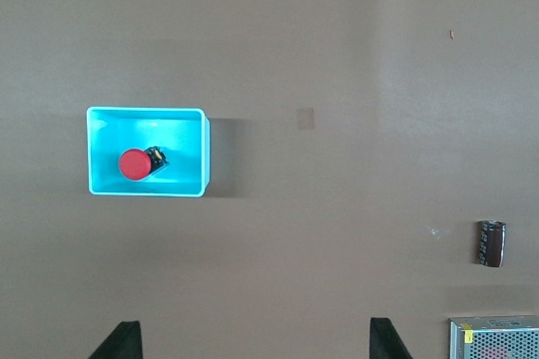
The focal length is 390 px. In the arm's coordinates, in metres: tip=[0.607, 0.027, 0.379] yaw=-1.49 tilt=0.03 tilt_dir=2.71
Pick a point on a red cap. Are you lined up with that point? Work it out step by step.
Red cap: at (134, 161)
Going straight down, the gripper lands at: (279, 195)
Gap right in the picture ≈ -0.171 m
Gap up in the picture ≈ 0.057 m
Picture right, in the arm's axes = (cos(yaw), sin(yaw)) = (cos(-1.49), sin(-1.49)) = (0.081, -0.997)
Picture up, in the arm's axes = (-sin(yaw), cos(yaw)) = (0.997, 0.081)
Move = gap right × picture right + gap up × picture up = -0.171 × (0.081, -0.997) + 0.057 × (0.997, 0.081) = (0.043, 0.175) m
Goal = tip + move = (0.607, 0.027) + (0.043, 0.175) = (0.650, 0.202) m
Distance to move = √(0.043² + 0.175²) = 0.180 m
Lined up (within 0.02 m)? 0.180 ≥ 0.02, so no
